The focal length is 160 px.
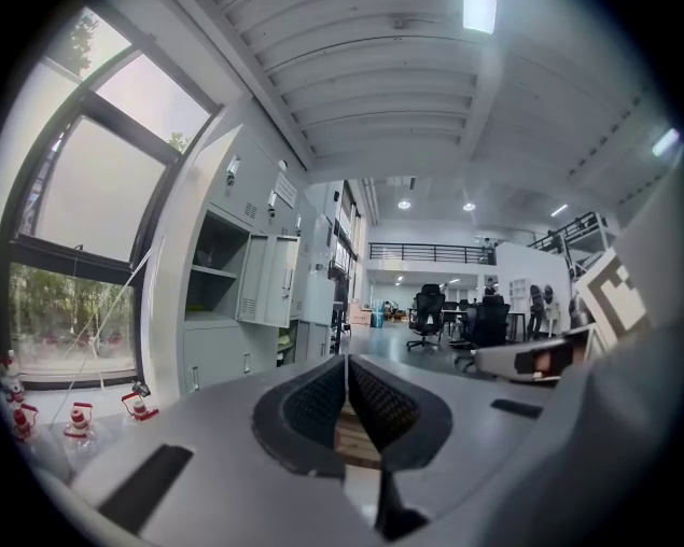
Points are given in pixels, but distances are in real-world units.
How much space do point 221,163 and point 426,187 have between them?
16.969 ft

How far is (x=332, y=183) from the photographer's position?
2.840 metres

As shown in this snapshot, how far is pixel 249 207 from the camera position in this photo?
0.695 metres

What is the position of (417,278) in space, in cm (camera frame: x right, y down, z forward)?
(253.7, 16.4, 516.2)

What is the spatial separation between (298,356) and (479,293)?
584.2 centimetres

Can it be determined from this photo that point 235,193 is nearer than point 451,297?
Yes

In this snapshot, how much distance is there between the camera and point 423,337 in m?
2.680

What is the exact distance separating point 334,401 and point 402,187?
5.502 m

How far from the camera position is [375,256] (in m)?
5.425

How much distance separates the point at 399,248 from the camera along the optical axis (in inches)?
207.35

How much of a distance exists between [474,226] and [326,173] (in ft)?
18.797

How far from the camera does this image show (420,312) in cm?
258.0

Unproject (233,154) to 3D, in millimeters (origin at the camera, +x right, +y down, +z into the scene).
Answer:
(-483, -528, 545)

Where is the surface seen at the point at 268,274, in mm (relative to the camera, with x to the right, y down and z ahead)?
(-332, 2, 701)

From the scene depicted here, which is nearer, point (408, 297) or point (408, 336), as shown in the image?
point (408, 336)

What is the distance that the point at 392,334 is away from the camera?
154.00 inches

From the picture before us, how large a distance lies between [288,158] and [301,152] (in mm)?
209

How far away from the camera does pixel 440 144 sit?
4.714ft

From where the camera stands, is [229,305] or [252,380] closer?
[252,380]

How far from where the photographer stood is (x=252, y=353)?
0.742 metres

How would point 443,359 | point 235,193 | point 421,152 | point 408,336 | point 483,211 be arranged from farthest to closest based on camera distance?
point 483,211, point 408,336, point 443,359, point 421,152, point 235,193

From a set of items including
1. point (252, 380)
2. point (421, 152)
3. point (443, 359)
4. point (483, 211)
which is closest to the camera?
point (252, 380)

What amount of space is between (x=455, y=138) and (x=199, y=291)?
8.986 feet
